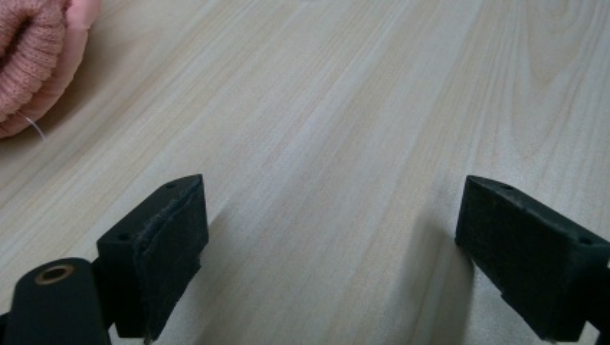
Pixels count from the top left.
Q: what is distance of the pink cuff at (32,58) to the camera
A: 97 millimetres.
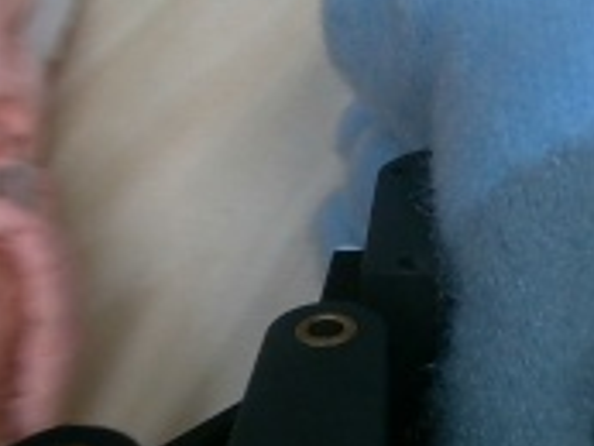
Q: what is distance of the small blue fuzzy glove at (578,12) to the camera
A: 78 millimetres.
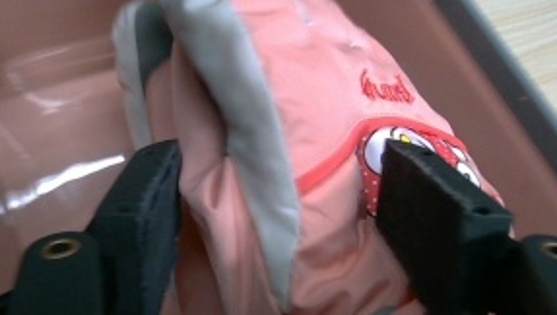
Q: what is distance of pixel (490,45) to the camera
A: 172 millimetres.
